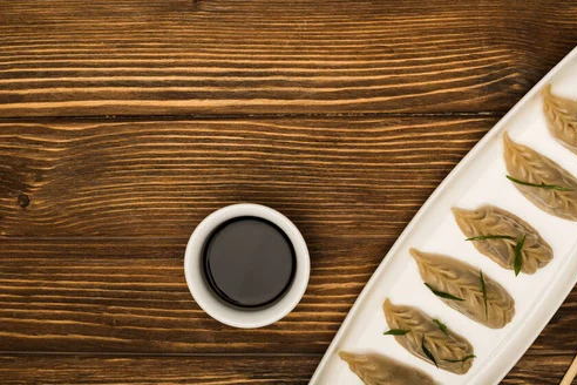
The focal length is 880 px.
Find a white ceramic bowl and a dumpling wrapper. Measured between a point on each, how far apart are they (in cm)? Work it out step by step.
White ceramic bowl: pixel (219, 304), depth ≈ 58.1 cm
Dumpling wrapper: pixel (466, 289), depth ≈ 60.1 cm
Difference in the image plane ≈ 16.6 cm
Depth difference = 60.1 - 58.1 = 2.0 cm
Straight-line distance = √(difference in the image plane² + depth difference²) = √(16.6² + 2.0²) = 16.7 cm
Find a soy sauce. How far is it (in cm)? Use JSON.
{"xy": [249, 262], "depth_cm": 60.9}
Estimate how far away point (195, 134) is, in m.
0.64
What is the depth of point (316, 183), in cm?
63.7
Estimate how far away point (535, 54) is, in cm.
64.0
